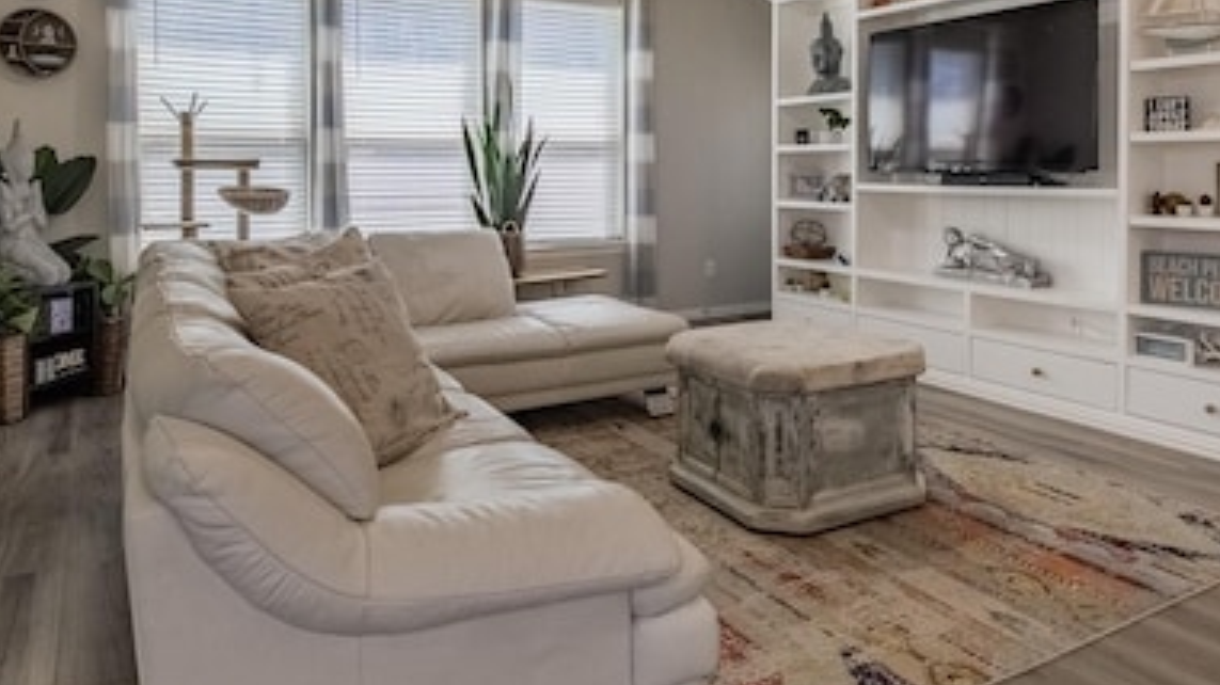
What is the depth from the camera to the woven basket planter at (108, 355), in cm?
442.2
